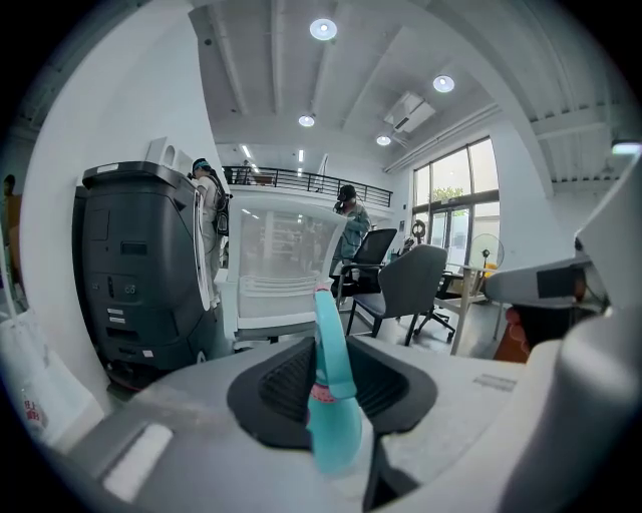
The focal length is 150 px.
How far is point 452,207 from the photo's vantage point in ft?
11.03

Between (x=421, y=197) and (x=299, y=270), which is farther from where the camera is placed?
(x=421, y=197)

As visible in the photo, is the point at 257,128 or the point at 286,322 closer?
the point at 286,322

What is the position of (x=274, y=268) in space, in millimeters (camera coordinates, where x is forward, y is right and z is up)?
(574, -192, -35)

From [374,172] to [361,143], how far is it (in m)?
1.24

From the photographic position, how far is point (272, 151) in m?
4.94

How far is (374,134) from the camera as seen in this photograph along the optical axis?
4.50 m

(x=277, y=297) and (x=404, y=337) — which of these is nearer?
(x=277, y=297)

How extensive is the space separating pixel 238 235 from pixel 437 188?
5.58m

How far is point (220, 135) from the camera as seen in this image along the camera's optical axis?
13.008 ft

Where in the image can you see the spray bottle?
[334,420]

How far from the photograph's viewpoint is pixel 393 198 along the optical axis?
18.217ft

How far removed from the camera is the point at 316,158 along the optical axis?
528.1 cm

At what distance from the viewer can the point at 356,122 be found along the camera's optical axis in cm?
410.6

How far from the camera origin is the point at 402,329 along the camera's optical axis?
1.43 m

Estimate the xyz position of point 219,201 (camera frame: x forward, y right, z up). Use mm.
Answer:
(1205, -976, 538)

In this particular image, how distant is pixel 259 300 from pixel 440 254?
0.89 metres

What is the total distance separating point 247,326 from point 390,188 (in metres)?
6.63
